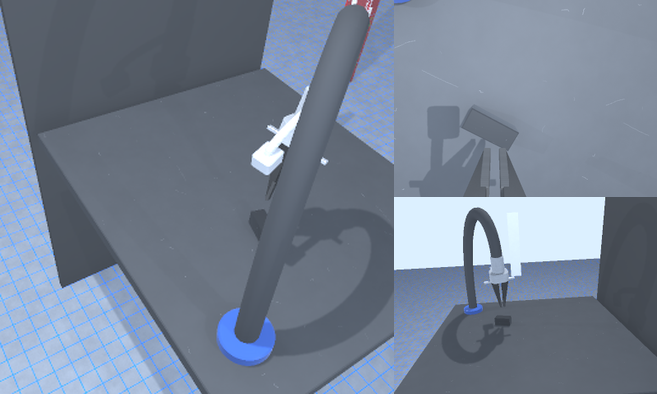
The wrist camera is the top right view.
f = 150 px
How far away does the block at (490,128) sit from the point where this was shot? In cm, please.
about 17.7 cm
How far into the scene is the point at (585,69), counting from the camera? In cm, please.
about 23.8 cm
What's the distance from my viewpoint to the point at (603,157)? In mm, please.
about 262 mm
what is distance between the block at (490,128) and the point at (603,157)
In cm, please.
about 19.1 cm
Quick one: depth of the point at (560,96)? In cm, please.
about 23.3 cm
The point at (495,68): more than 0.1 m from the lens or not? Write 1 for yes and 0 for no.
1
